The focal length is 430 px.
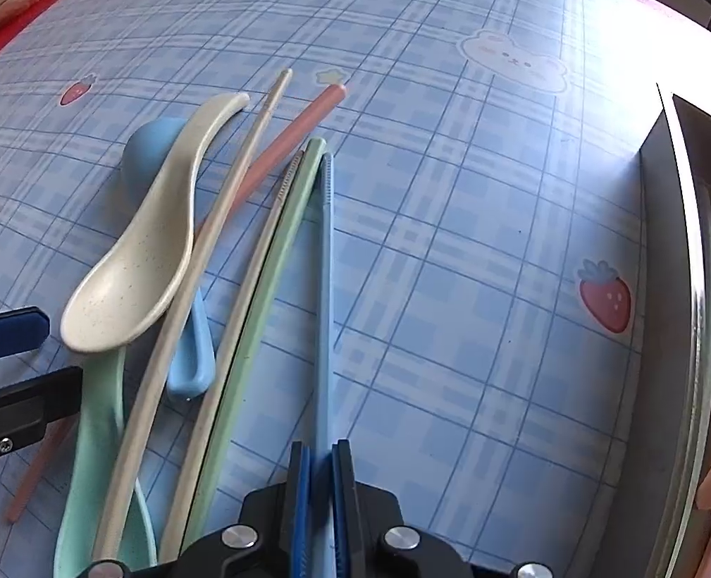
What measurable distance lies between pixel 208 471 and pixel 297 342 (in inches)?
2.05

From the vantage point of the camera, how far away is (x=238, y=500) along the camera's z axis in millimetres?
121

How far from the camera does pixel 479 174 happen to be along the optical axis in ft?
0.577

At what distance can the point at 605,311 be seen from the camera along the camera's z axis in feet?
0.483

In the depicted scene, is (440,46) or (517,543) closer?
(517,543)

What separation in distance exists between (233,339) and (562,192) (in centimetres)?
14.8

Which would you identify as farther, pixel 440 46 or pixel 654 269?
pixel 440 46

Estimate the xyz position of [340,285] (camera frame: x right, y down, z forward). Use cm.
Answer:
(-0.5, -0.1, 15.4)

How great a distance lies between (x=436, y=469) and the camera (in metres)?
0.125

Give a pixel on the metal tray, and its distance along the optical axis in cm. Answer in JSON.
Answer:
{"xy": [666, 297], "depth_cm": 12.9}

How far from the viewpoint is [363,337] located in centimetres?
14.5

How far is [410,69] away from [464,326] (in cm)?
14.6

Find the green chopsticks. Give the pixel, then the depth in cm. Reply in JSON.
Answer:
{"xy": [265, 297], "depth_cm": 14.8}

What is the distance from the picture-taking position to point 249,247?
0.162m

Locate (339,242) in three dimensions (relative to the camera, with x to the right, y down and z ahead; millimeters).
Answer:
(-6, -18, 162)

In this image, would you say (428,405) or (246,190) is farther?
(246,190)

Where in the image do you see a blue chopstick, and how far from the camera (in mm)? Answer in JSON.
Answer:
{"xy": [323, 297], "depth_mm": 149}

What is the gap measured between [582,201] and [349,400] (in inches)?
5.18

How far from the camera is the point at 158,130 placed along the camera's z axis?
0.167 meters

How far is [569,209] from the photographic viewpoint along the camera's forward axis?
16.8cm
